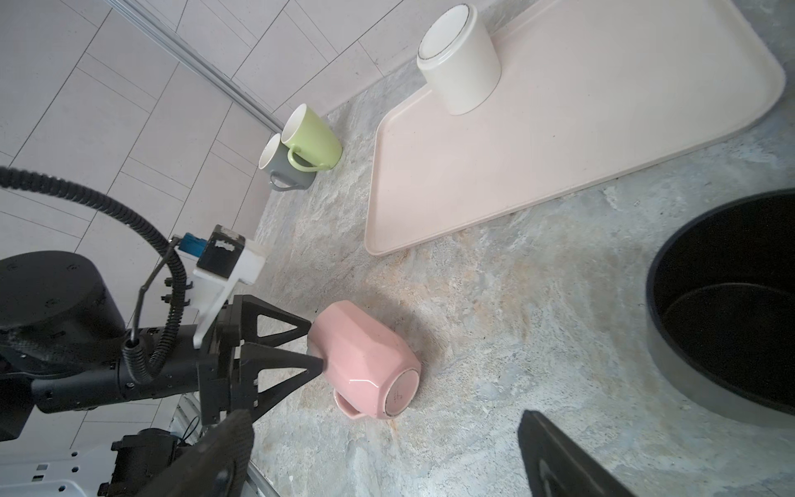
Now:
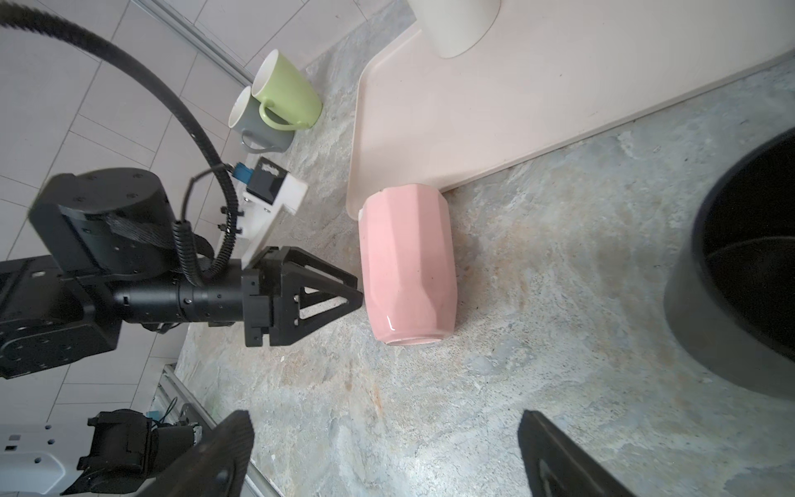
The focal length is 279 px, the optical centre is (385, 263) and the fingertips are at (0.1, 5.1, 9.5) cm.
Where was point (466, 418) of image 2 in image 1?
[475, 441]
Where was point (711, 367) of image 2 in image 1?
[688, 396]
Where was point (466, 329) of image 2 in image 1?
[475, 357]
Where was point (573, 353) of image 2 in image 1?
[571, 380]
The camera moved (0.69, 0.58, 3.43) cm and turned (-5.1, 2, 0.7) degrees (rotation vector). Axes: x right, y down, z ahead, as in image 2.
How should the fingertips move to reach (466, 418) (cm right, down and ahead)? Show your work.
Match in image 1: (475, 441)
Lens distortion: small, but non-square pixels can throw off triangulation
Estimated depth: about 22.2 cm
Right of the camera: about 6.5 cm
Down from the camera: about 11.5 cm
Offset = (right, down, depth) - fingertips = (6.5, 11.5, 22.2) - (0.1, 5.1, 9.5) = (6.4, 6.4, 12.7) cm
Between the fingers? no
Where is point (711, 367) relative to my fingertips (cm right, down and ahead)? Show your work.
Match in image 1: (688, 396)
Lens distortion: small
Corrected for the turn = (688, 396) rotated by (5.1, -2, -0.7) degrees = (659, 359)
Disparity in x = 659 - 711 = -52 px
Pixels from centre = 659 - 385 = 274 px
Depth = (focal length * move right - pixels from centre * move ahead) / disparity = (279 * 0.69 - 274 * 3.43) / (-52) = (192.51 - 939.82) / (-52) = -747.31 / (-52) = 14.4 cm
Right of the camera: about 16.9 cm
Down from the camera: about 5.0 cm
Offset = (right, down, depth) - fingertips = (16.9, 5.0, 14.4) - (0.1, 5.1, 9.5) = (16.8, -0.1, 4.9) cm
Between the fingers? no
